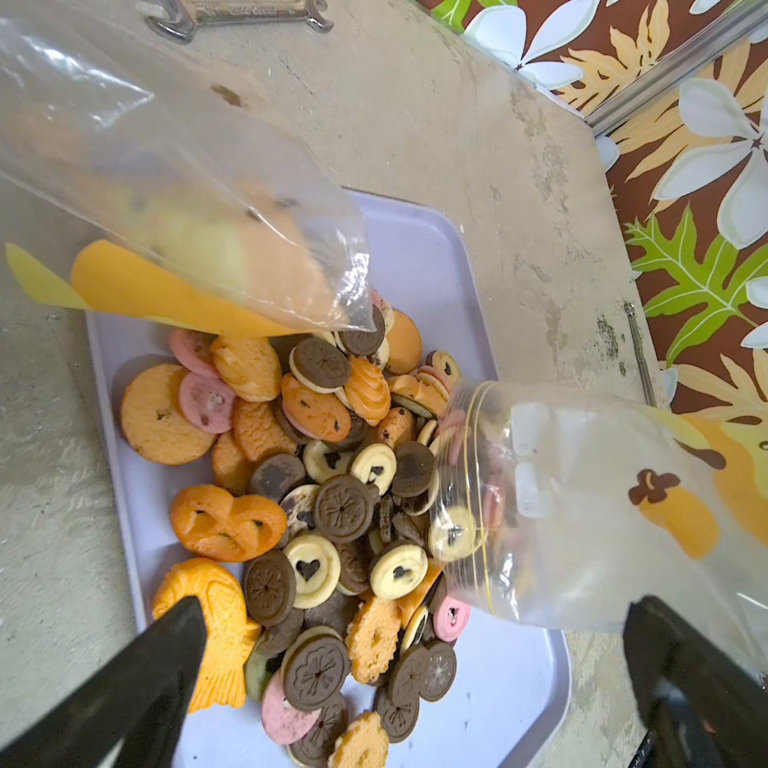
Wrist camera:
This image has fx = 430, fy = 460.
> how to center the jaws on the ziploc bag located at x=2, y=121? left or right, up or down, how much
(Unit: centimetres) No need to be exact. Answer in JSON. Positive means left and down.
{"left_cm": 10, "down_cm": -9}
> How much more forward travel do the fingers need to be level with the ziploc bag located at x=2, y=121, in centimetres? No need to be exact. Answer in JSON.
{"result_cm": 6}
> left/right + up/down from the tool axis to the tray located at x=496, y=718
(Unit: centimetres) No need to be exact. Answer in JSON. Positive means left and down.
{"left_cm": -5, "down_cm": 24}
